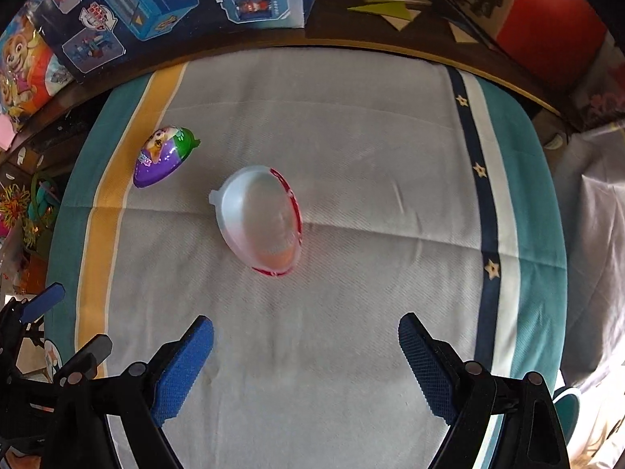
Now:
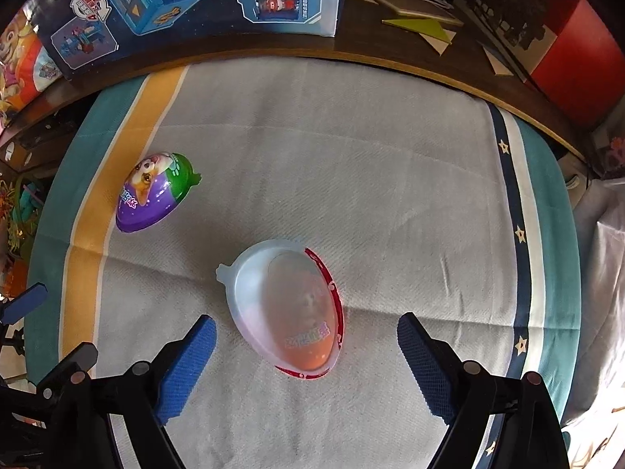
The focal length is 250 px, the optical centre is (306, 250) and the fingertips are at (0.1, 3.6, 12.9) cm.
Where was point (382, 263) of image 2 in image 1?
[340, 190]
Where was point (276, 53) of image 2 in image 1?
[256, 46]
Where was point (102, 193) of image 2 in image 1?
[121, 163]
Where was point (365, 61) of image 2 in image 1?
[330, 44]
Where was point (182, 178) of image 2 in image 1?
[185, 143]
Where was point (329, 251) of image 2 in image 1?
[295, 182]
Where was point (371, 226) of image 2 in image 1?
[330, 163]
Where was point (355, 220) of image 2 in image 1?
[316, 160]
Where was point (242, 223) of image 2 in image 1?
[230, 168]
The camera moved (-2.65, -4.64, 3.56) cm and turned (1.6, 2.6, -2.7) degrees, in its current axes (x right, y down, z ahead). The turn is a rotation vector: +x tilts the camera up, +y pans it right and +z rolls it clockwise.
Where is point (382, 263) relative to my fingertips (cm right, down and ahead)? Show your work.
Same point in image 1: (340, 190)
Lens distortion: small
Without the rotation = (340, 190) rotated by (-1.6, -2.6, 2.7) degrees = (331, 199)
Parallax in y = 199 - 263 = -64 px
Pixels from centre = 199 - 250 = -51 px
Depth = (focal length · move down - pixels from centre · move ahead) / parallax = (250 · (-4.64) - (-51) · 3.56) / (-64) = (-1160 - (-181.56)) / (-64) = -978.44 / (-64) = 15.3 cm
Right of the camera ≈ 4.9 cm
Down from the camera ≈ 0.8 cm
Offset = (right, down, depth) - fingertips = (4.9, 0.8, 15.3) - (0.1, 3.6, 12.9) = (4.8, -2.8, 2.4) cm
Is that point where the fingertips would close? no
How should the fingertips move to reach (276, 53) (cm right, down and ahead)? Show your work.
Same point in image 1: (256, 46)
Lens distortion: too large to triangulate
Depth ≈ 17.2 cm
Right of the camera ≈ -2.7 cm
Down from the camera ≈ -17.8 cm
Offset = (right, down, depth) - fingertips = (-2.7, -17.8, 17.2) - (0.1, 3.6, 12.9) = (-2.8, -21.4, 4.3) cm
Is that point where the fingertips would close? no
